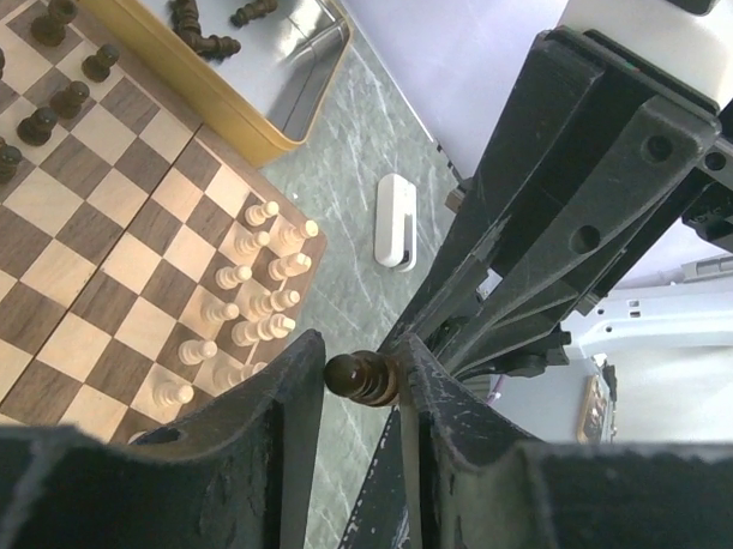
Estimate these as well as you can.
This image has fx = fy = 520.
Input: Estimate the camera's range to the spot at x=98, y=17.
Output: 13.7 in
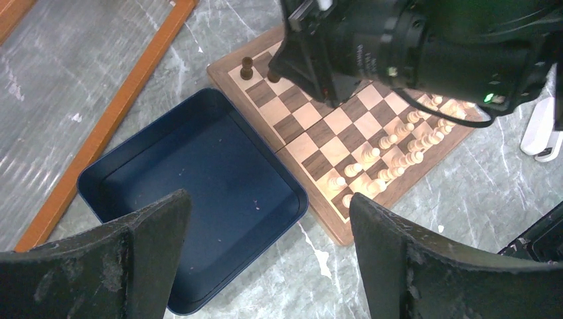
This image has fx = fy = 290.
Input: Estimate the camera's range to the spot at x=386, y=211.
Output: 4.4 in
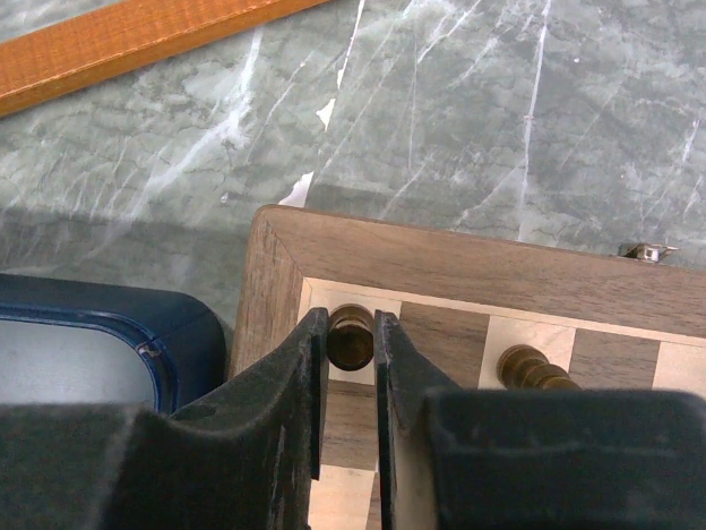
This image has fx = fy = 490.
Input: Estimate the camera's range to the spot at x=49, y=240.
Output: 7.6 in
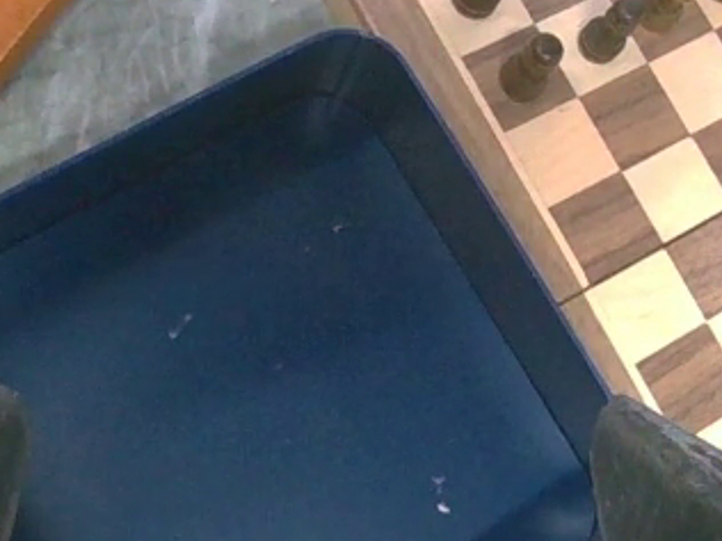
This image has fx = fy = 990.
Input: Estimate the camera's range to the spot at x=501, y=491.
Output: 13.1 in
